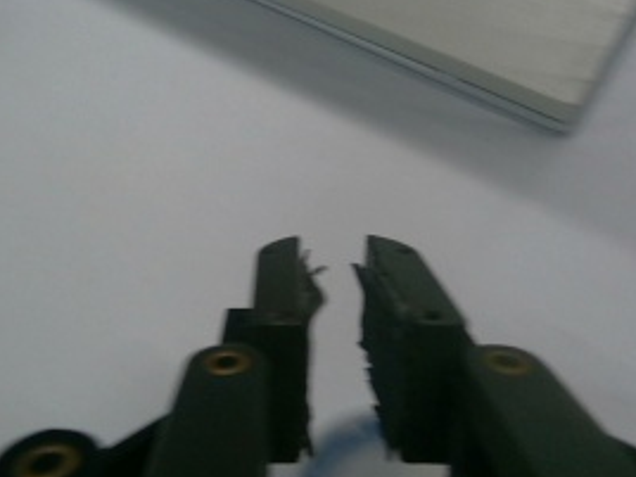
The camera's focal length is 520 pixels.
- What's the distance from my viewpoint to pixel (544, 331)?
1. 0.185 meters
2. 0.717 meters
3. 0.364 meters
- 1
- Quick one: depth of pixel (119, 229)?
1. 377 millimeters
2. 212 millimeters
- 2
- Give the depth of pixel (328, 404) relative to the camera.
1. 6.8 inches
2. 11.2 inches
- 1
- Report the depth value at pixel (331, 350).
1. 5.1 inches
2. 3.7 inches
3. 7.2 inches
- 3
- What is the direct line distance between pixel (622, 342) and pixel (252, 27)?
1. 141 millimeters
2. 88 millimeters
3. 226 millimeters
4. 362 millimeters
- 3
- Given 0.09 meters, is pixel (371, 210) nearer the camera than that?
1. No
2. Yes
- 1
